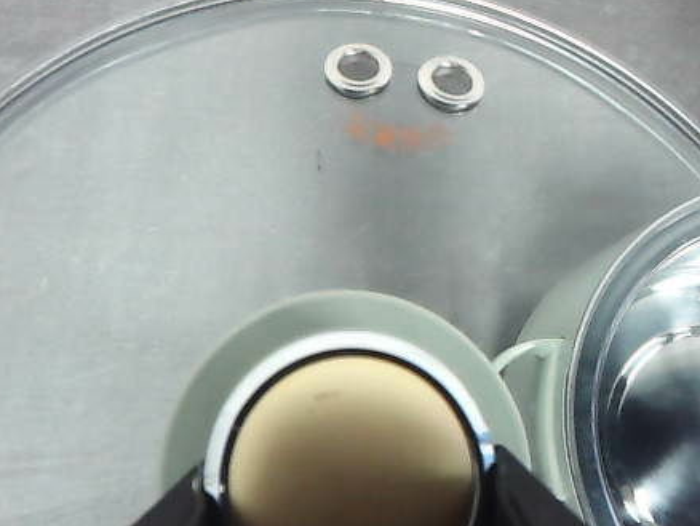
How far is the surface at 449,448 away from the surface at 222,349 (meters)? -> Looks like 0.046 meters.
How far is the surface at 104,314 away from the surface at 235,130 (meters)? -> Looks like 0.153 meters.
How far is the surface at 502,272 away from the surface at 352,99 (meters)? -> Looks like 0.164 meters.
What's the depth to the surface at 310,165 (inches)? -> Close to 19.9 inches.
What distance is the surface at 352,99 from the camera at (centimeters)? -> It's roughly 52.4 centimeters from the lens.
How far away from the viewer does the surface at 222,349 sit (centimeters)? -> About 13.0 centimeters.
